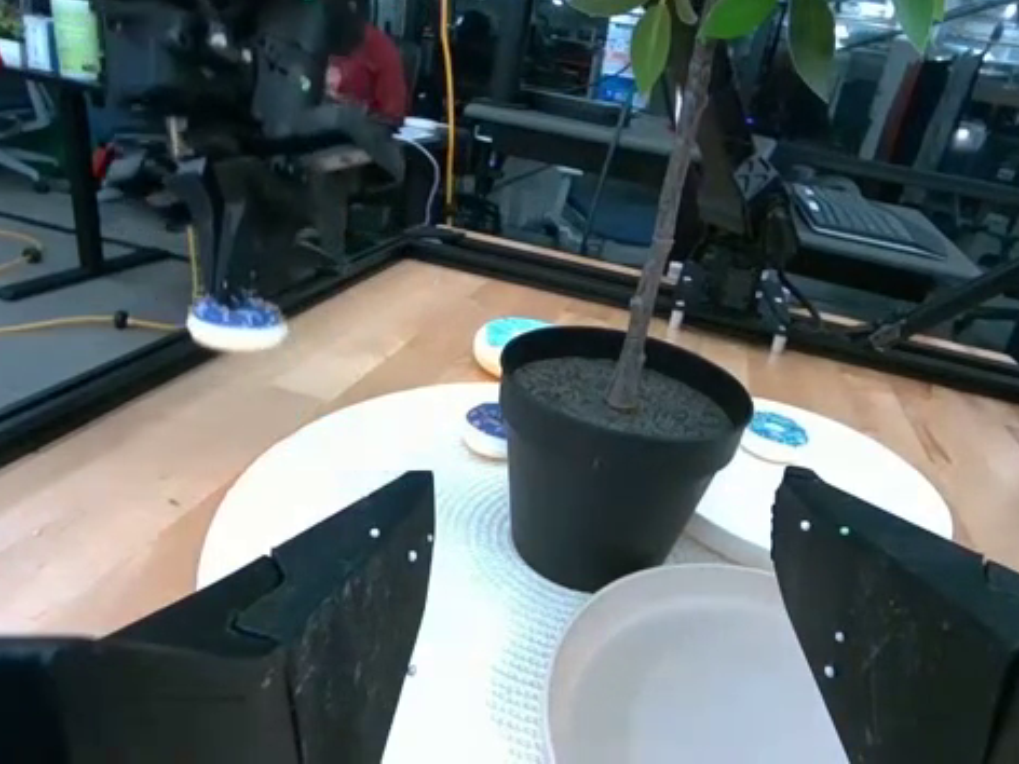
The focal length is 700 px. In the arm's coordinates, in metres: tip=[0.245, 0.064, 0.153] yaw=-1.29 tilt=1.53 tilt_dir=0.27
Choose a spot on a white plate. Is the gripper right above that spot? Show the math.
White plate: pixel (678, 678)
Where the gripper would land: below the picture
Error right in the picture: about 0.077 m
Error up in the picture: about 0.132 m
Picture right, in the arm's axes = (cos(yaw), sin(yaw)) = (cos(-1.29), sin(-1.29)) = (0.277, -0.961)
Picture up, in the arm's axes = (-sin(yaw), cos(yaw)) = (0.961, 0.277)
Move = error right * picture right + error up * picture up = 0.077 * (0.277, -0.961) + 0.132 * (0.961, 0.277) = (0.148, -0.037) m
Goal = tip + move = (0.245, 0.064) + (0.148, -0.037) = (0.393, 0.027) m
Distance to move = sqrt(0.148^2 + (-0.037)^2) = 0.153 m
Lined up (within 0.02 m)? 0.153 >= 0.02, so no
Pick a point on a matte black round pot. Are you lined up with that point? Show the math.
Matte black round pot: pixel (607, 484)
Where the gripper would land: below the picture
Error right in the picture: about 0.034 m
Error up in the picture: about 0.168 m
Picture right, in the arm's axes = (cos(yaw), sin(yaw)) = (cos(-1.29), sin(-1.29)) = (0.277, -0.961)
Picture up, in the arm's axes = (-sin(yaw), cos(yaw)) = (0.961, 0.277)
Move = error right * picture right + error up * picture up = 0.034 * (0.277, -0.961) + 0.168 * (0.961, 0.277) = (0.171, 0.014) m
Goal = tip + move = (0.245, 0.064) + (0.171, 0.014) = (0.416, 0.078) m
Distance to move = sqrt(0.171^2 + 0.014^2) = 0.172 m
Lined up (within 0.02 m)? 0.172 >= 0.02, so no
